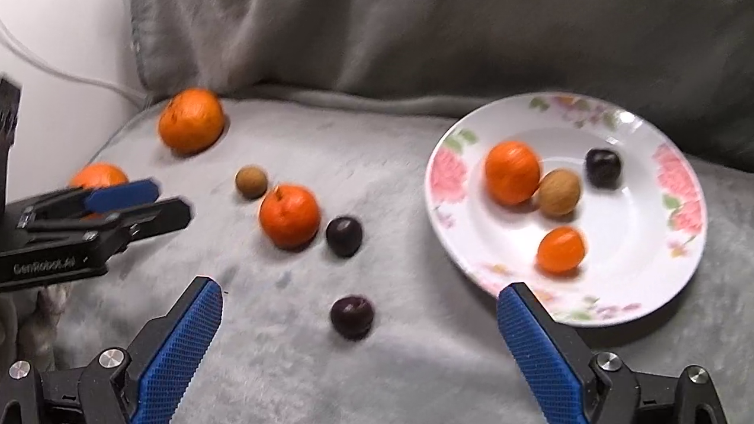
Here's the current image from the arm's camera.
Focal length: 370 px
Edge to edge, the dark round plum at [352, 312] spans 0.022 metres.
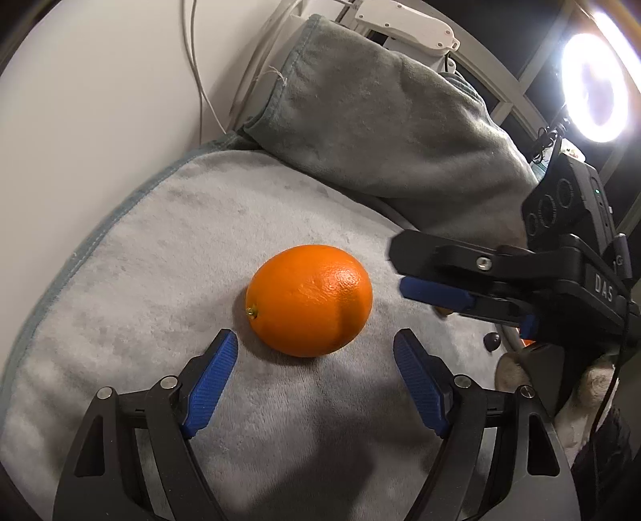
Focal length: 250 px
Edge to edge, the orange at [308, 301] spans 0.067 metres.
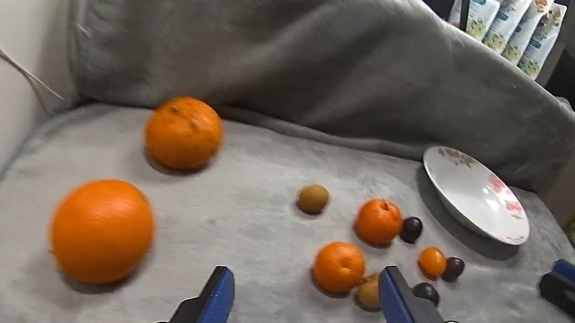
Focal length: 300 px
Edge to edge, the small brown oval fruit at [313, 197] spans 0.026 metres.
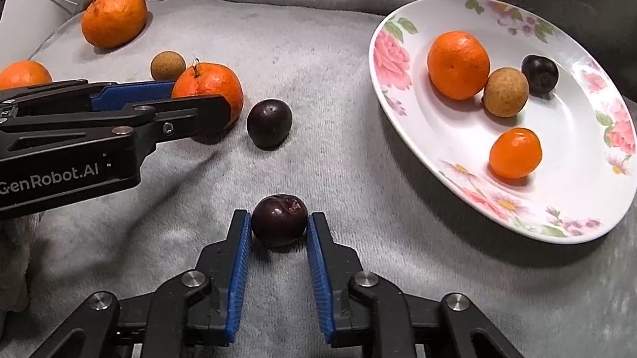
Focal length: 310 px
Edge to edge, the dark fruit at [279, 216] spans 0.022 metres.
